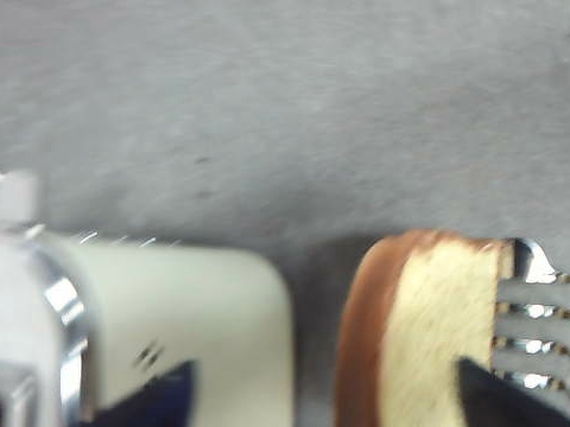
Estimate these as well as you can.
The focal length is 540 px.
<question>Point to the bread, then give the depth in mm. Format: JSON</question>
<answer>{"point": [423, 374], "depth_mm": 217}</answer>
